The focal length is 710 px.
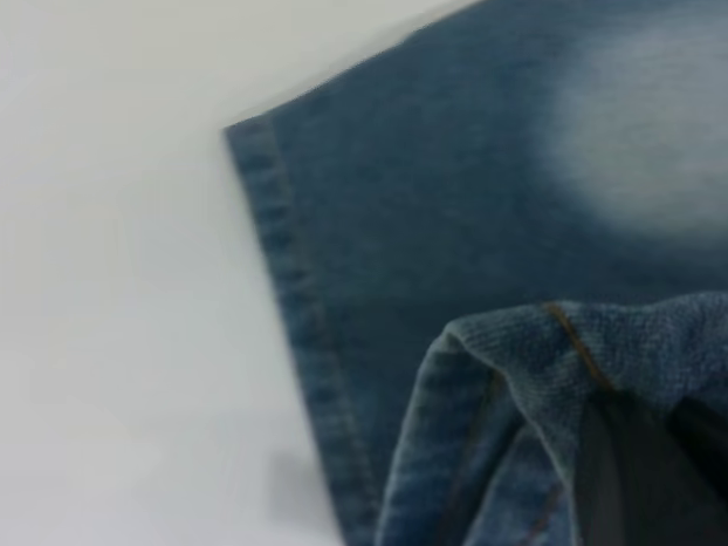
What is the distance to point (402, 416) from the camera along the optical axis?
0.27 meters

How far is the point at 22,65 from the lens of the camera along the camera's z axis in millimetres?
318

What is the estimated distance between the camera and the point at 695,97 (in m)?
0.28

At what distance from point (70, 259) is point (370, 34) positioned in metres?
0.16

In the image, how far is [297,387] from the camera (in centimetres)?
28.7

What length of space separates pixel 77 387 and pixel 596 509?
23.7cm

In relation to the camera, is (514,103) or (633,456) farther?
(514,103)

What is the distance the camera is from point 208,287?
11.66 inches

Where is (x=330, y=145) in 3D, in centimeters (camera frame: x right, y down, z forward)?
(-1.4, -5.2, 29.6)

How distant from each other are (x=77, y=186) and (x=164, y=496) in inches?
5.25

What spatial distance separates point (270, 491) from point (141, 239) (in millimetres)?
116

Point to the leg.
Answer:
(519,382)

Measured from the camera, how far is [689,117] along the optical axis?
28.1cm

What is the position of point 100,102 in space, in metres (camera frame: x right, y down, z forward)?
(-0.113, -0.073, 0.313)

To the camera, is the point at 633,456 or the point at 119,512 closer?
the point at 633,456

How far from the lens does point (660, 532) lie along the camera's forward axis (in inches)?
3.28

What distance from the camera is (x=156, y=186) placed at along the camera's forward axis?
0.30 metres
